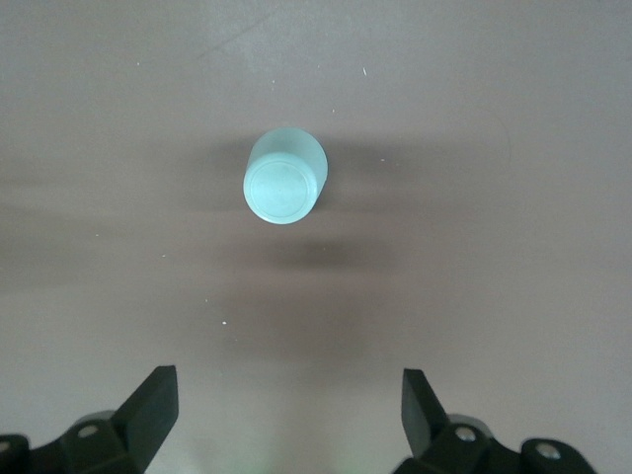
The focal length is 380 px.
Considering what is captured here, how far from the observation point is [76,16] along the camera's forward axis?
31.6 centimetres

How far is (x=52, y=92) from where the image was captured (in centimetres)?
33.8

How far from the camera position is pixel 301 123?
0.348m

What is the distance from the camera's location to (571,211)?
1.240 feet

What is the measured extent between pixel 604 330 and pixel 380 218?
296 mm

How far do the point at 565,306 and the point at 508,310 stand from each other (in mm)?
63

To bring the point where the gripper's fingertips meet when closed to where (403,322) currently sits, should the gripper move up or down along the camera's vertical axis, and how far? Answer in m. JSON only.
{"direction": "down", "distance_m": 0.034}

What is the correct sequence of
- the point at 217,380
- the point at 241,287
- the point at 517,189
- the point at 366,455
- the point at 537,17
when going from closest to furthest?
the point at 537,17 < the point at 517,189 < the point at 241,287 < the point at 217,380 < the point at 366,455

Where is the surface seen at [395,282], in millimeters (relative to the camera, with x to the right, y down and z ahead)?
(82, 47, 409)

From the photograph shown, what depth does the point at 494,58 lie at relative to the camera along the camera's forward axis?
32.6cm

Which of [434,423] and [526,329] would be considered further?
[526,329]

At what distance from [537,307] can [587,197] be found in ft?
0.418

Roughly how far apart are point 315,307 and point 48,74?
33.3 cm

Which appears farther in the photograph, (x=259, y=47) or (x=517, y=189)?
(x=517, y=189)

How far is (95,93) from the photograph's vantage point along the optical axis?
13.32 inches

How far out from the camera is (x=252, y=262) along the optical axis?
15.78 inches

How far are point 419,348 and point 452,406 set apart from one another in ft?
0.344

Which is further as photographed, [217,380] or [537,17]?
[217,380]

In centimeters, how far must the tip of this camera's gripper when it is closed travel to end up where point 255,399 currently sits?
34.6

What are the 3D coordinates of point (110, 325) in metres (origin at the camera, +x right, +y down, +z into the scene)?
(-0.237, 0.099, 0.432)

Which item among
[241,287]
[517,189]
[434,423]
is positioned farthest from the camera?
[241,287]

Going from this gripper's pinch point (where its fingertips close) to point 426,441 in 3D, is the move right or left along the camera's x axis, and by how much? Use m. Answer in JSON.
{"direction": "right", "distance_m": 0.044}

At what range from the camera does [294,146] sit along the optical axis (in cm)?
30.4

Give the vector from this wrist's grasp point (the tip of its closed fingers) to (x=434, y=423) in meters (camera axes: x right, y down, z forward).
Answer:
(0.046, -0.004, -0.050)

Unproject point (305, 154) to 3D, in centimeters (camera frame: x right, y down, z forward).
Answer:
(-1.0, -6.6, 30.0)

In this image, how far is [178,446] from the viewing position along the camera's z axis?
507mm

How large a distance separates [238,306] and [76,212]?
18.9 cm
